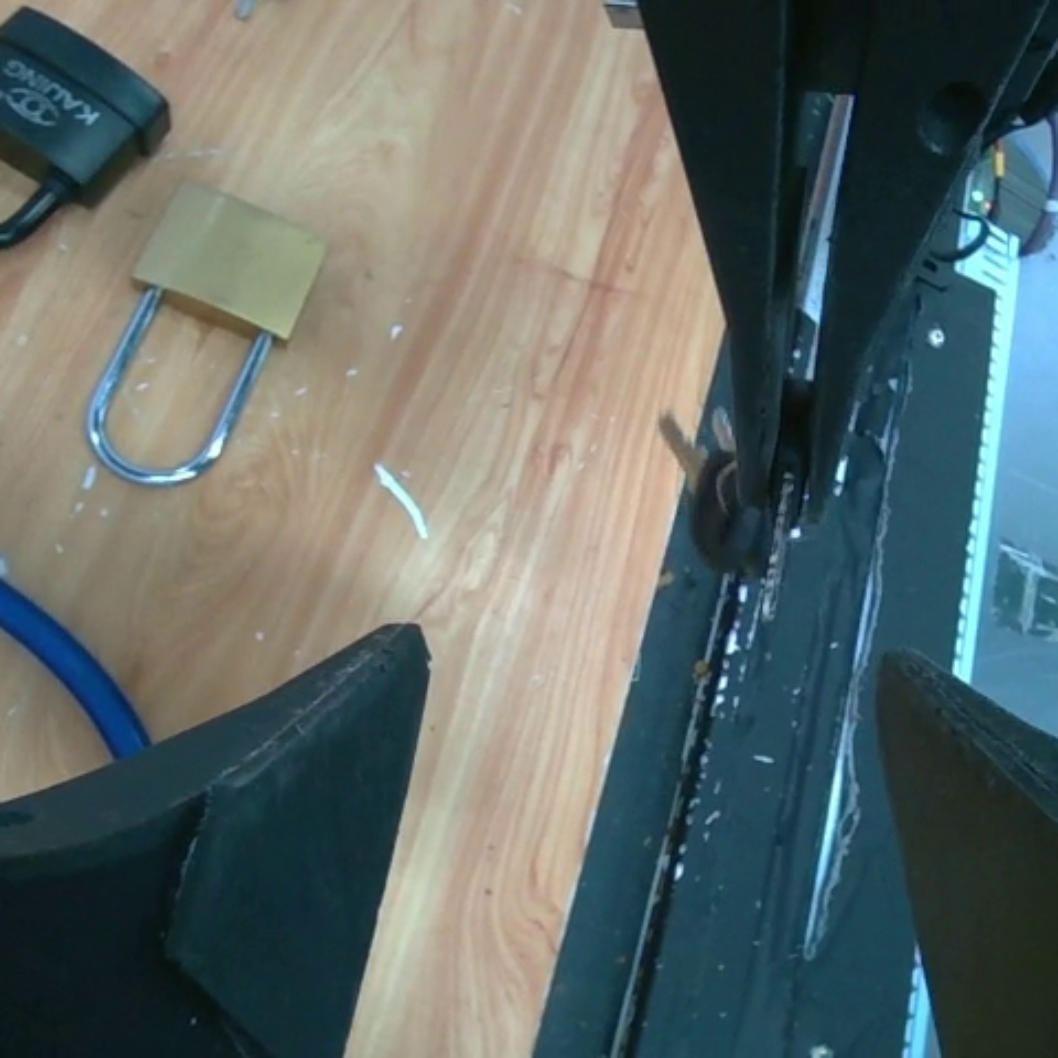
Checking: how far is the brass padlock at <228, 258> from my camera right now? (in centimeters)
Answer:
Somewhere near 35.0 cm.
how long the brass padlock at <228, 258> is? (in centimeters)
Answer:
That's around 11.2 cm.
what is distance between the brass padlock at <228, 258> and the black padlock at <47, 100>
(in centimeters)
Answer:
~7.7 cm
